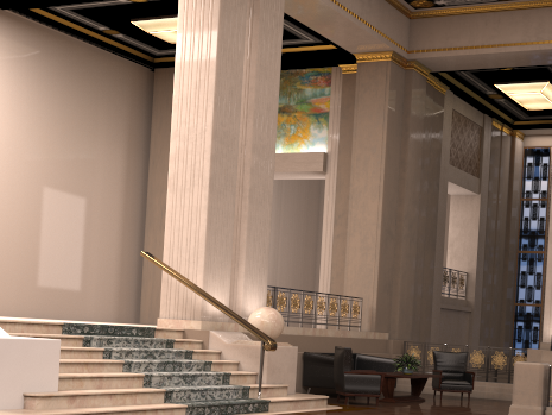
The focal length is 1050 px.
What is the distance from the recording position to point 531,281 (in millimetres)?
26133

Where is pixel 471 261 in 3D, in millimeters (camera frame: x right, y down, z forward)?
(4590, 1245, 24305)

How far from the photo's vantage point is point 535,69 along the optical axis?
21.0m

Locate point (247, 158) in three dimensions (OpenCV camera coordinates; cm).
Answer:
(-41, -70, 1563)

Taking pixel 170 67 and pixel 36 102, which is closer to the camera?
pixel 36 102

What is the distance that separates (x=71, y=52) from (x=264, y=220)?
687cm

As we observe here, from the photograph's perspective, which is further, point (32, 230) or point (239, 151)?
point (32, 230)

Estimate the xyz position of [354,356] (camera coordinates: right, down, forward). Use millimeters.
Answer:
(1359, 2574, 17985)

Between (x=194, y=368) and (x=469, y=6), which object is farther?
(x=469, y=6)

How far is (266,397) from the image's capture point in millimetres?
13379

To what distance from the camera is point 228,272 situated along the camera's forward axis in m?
15.0

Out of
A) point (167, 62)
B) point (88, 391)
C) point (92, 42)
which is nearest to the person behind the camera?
point (88, 391)

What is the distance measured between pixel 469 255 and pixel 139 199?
7.74m

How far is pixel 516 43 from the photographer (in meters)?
19.3

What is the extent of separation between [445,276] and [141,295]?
21.9ft

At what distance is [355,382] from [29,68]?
8.92m

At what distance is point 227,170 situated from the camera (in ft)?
49.4

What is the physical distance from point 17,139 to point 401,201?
283 inches

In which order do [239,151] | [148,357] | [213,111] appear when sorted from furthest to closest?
1. [239,151]
2. [213,111]
3. [148,357]

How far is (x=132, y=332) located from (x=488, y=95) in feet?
41.4

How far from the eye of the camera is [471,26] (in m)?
19.8

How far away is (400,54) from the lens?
20.1 meters

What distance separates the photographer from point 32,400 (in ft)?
32.4
